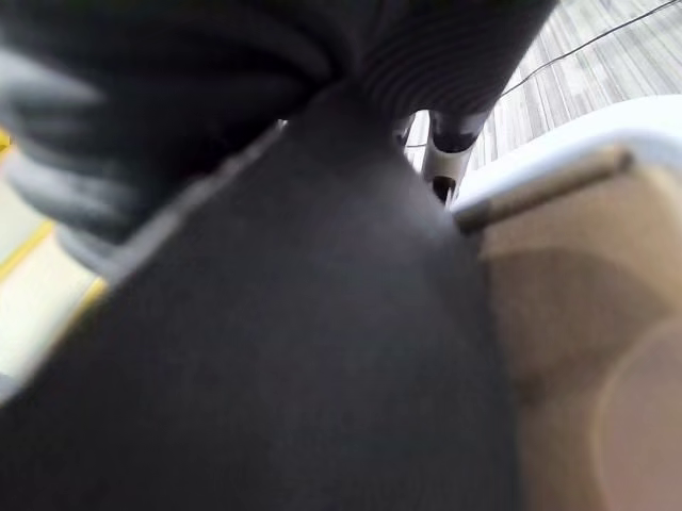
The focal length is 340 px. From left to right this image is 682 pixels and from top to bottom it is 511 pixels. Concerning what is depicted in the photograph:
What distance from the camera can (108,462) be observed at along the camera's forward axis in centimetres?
5.6

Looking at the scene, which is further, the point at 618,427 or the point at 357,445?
the point at 618,427

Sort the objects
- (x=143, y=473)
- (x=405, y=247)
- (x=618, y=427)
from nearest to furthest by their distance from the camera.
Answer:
(x=143, y=473) < (x=405, y=247) < (x=618, y=427)

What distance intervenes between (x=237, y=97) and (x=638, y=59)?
1.107 m

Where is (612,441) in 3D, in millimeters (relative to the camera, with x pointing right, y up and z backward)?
(89, -52, -102)

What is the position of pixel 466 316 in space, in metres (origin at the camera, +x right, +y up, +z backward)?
(0.036, -0.011, -0.085)

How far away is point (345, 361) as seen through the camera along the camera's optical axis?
0.067 metres

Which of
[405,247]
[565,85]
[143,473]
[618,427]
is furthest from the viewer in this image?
[565,85]

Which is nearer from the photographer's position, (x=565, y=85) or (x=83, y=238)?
(x=83, y=238)

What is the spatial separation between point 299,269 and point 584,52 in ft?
3.983

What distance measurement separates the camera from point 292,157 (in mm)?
70

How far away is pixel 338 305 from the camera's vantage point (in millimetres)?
66

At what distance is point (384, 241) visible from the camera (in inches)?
2.98

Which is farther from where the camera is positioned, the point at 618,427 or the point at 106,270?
the point at 618,427

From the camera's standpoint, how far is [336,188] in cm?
7.3

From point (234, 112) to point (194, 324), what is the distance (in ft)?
0.131

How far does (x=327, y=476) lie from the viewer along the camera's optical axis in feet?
0.236

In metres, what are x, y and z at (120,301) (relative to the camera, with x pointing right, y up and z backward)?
(-0.037, -0.005, -0.062)

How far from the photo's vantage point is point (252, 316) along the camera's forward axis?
62 millimetres

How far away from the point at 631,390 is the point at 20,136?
0.168 meters

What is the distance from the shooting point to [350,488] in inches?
2.89

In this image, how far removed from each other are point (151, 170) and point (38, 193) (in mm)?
22

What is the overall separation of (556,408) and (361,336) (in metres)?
0.089
